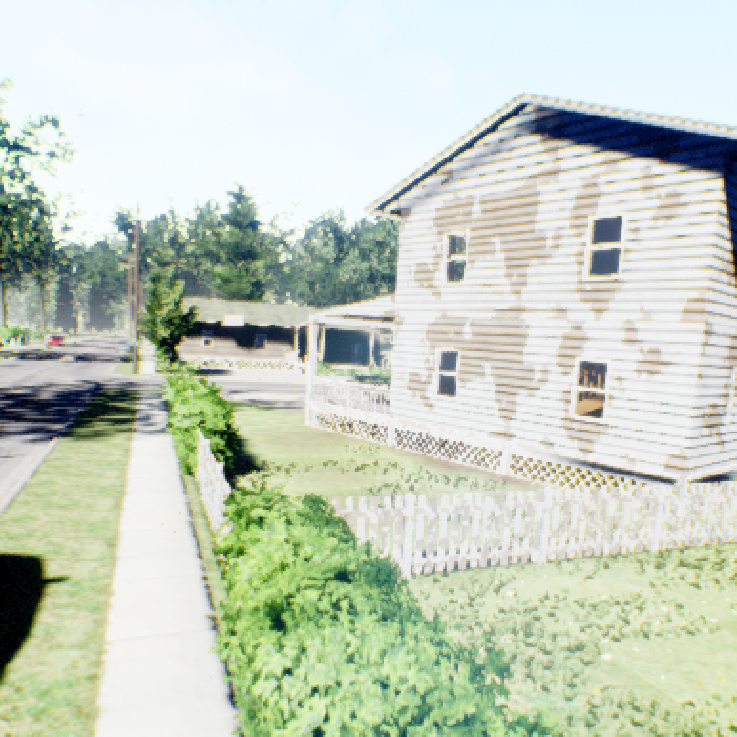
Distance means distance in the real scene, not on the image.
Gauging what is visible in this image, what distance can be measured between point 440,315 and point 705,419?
27.5ft

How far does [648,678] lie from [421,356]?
14056 mm

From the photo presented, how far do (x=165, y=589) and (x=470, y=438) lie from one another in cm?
1156

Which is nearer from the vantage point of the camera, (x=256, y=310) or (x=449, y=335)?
(x=449, y=335)

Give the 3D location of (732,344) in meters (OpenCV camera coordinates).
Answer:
(8.74, -0.56, 14.07)

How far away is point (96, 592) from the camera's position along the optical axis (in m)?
7.96

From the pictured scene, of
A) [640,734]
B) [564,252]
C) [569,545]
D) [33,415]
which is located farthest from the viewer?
[33,415]

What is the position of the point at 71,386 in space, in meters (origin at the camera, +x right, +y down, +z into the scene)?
(-16.09, 1.16, 34.98)

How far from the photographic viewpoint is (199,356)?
6087 centimetres

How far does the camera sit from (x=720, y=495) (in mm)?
11102

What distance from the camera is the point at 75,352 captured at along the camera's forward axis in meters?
75.8

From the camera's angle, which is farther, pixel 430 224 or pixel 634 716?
pixel 430 224

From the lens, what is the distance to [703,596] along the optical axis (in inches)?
343

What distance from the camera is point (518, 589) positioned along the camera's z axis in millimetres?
8772

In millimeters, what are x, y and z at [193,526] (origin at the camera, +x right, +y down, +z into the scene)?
(-3058, 2827, 10914)

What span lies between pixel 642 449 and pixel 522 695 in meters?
9.41

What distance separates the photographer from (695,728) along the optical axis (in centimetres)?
544

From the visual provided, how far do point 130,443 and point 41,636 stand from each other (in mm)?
12167

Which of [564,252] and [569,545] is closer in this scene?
[569,545]

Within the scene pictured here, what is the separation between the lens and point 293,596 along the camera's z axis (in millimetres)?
4381

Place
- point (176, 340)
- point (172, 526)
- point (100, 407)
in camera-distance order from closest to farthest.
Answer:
point (172, 526) → point (100, 407) → point (176, 340)

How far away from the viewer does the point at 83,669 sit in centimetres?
613

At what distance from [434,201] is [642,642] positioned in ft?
49.5
